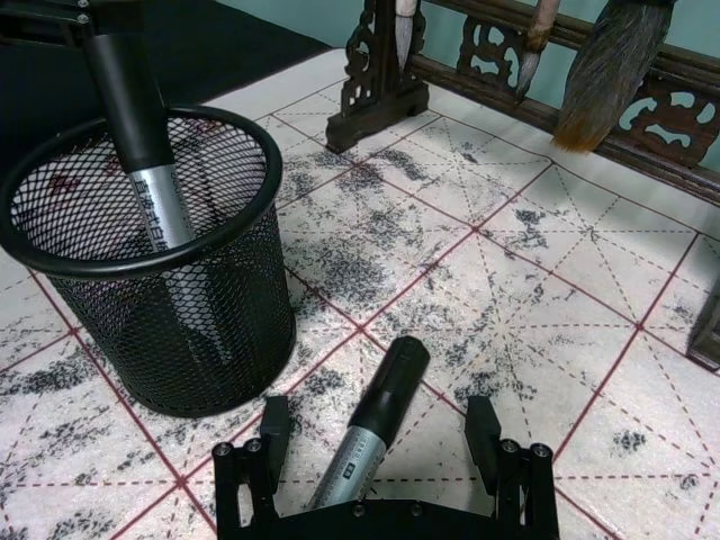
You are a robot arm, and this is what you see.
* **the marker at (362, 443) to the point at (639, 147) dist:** 20 cm.
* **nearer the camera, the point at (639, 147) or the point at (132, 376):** The point at (132, 376).
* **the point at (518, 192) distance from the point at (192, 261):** 23 cm.
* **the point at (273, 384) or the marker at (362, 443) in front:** The marker at (362, 443).
